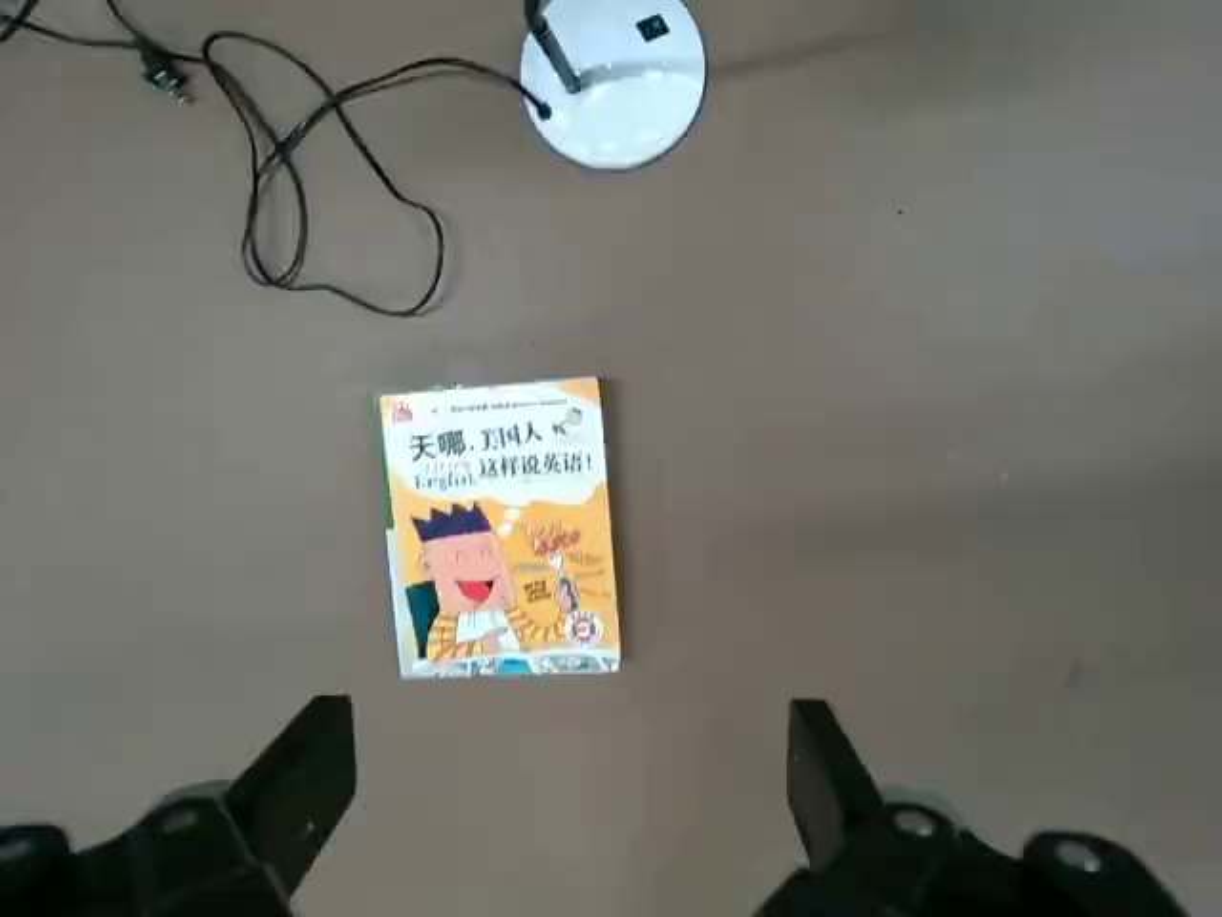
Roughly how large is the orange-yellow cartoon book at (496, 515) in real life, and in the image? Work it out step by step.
Real span ≈ 23.6 cm
Edges: (486, 388), (510, 673)
Span in pixels = √((510 − 486)² + (673 − 388)²) = 286 px
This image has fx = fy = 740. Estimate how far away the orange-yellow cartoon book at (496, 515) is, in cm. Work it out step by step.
Depth = focal length × real span / span in pixels = 740 × 23.6 / 286 = 61.1 cm
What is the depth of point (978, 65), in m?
0.552
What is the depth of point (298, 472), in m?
0.624
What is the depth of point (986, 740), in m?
0.615
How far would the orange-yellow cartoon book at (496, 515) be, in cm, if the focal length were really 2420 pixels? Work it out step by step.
Depth = focal length × real span / span in pixels = 2420 × 23.6 / 286 = 199.7 cm
